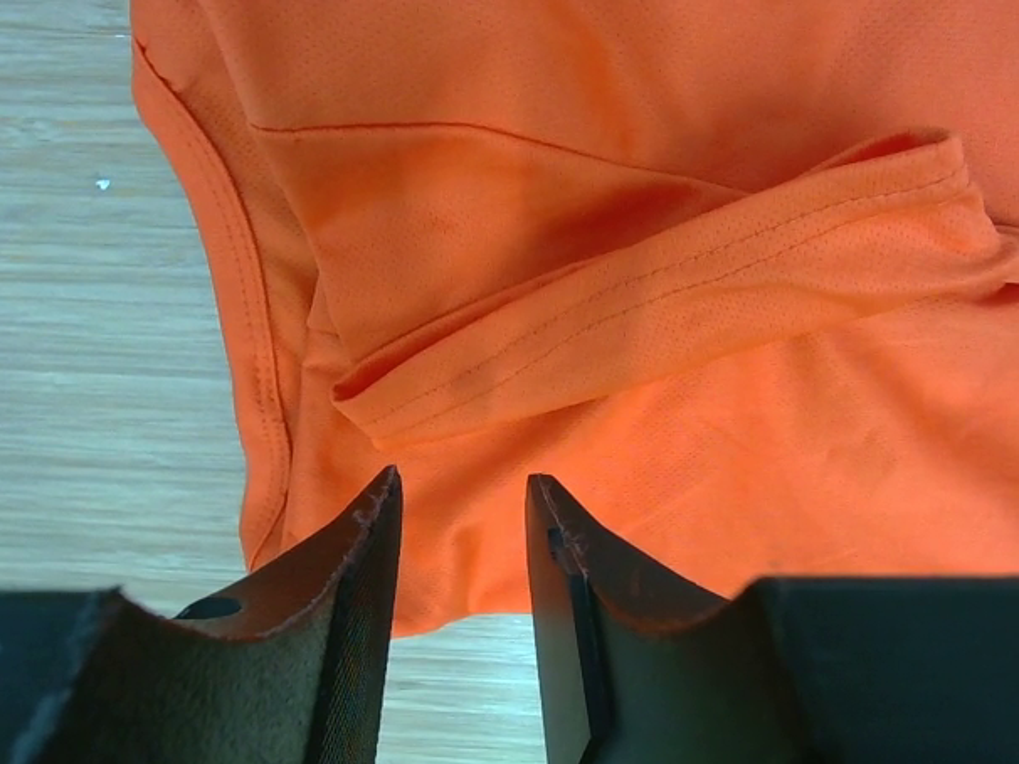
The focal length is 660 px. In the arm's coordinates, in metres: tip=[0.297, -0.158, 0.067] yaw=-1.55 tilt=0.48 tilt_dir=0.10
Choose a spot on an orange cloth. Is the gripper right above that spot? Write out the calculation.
Orange cloth: pixel (676, 256)
Spot straight below the gripper: (473, 429)
Error right in the picture ≈ 0.048 m
Error up in the picture ≈ 0.047 m
Picture right, in the arm's axes = (cos(yaw), sin(yaw)) = (cos(-1.55), sin(-1.55)) = (0.021, -1.000)
Picture up, in the arm's axes = (-sin(yaw), cos(yaw)) = (1.000, 0.021)
Move = error right × picture right + error up × picture up = 0.048 × (0.021, -1.000) + 0.047 × (1.000, 0.021) = (0.048, -0.047) m
Goal = tip + move = (0.297, -0.158) + (0.048, -0.047) = (0.345, -0.205) m
Distance to move = √(0.048² + (-0.047)²) = 0.067 m
Lined up (within 0.02 m)? 0.067 ≥ 0.02, so no
